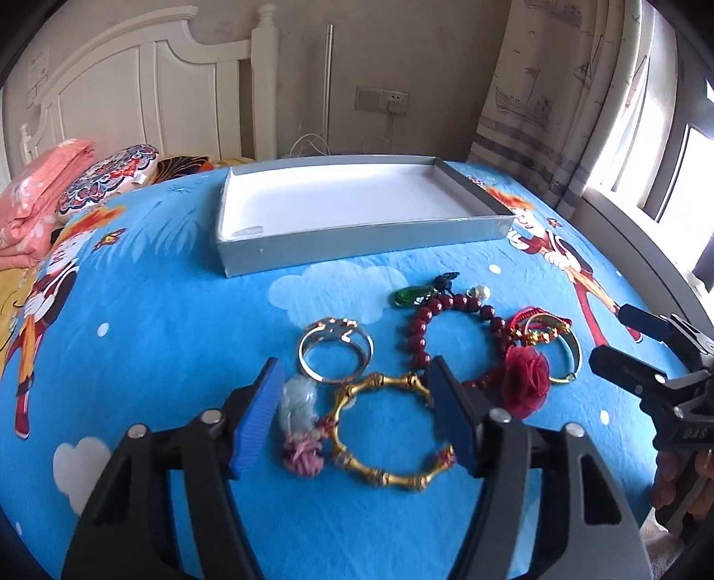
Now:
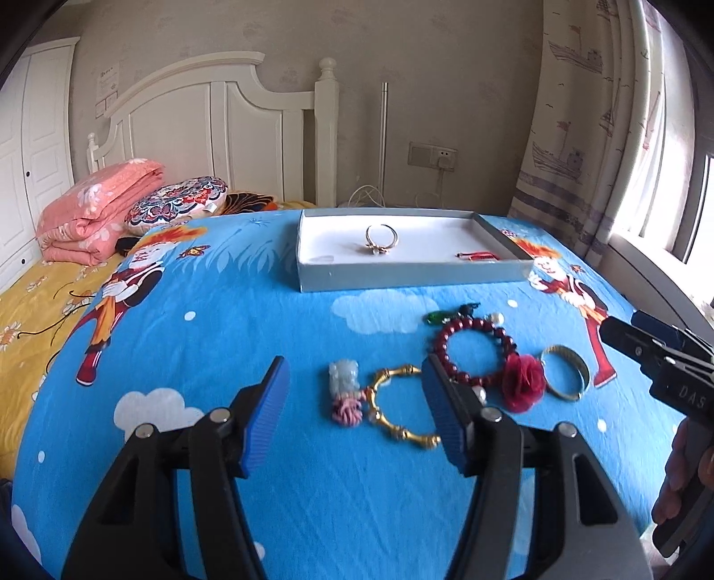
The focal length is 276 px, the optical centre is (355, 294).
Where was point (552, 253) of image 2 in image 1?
[525, 204]
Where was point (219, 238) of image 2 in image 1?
[136, 217]
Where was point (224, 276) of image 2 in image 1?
[140, 267]
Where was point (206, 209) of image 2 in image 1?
[135, 181]
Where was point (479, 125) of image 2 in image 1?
[435, 68]
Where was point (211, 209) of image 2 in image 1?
[140, 180]
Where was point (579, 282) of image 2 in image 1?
[559, 239]
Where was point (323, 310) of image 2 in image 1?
[256, 300]
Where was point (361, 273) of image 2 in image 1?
[301, 245]
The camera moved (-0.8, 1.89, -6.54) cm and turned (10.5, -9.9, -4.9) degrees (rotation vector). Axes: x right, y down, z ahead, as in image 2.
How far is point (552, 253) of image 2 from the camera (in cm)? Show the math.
In image 1: (525, 204)
Lens distortion: too large to triangulate
Depth ≈ 40.3 cm
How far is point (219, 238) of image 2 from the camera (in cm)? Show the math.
In image 1: (136, 217)
Lens distortion: too large to triangulate
Depth ≈ 35.8 cm
